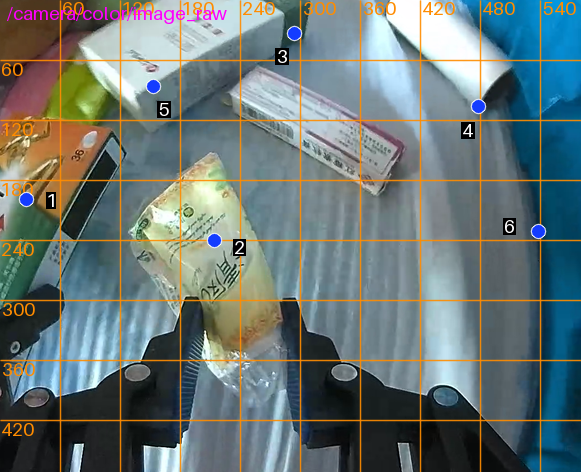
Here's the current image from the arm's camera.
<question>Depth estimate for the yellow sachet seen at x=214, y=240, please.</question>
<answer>11.8 cm</answer>
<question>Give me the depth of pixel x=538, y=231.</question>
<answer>17.8 cm</answer>
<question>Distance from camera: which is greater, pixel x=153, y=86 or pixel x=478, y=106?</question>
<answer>Pixel x=478, y=106</answer>
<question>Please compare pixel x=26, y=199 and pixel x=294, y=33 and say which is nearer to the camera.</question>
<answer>Pixel x=26, y=199</answer>
